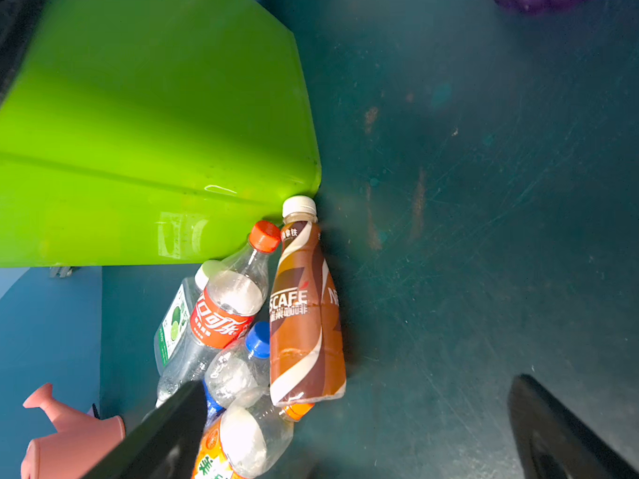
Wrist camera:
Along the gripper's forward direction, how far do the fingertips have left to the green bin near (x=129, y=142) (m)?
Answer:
0.135 m
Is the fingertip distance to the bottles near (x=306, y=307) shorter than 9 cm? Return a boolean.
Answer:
false
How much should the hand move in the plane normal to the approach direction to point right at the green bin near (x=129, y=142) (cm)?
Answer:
left by 13.4 cm; up by 3.7 cm
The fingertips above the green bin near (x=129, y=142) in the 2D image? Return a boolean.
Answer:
false
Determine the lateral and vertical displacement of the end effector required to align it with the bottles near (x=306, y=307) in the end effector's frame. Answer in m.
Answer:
left by 0.030 m; down by 0.083 m
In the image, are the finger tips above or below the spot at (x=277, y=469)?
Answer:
above
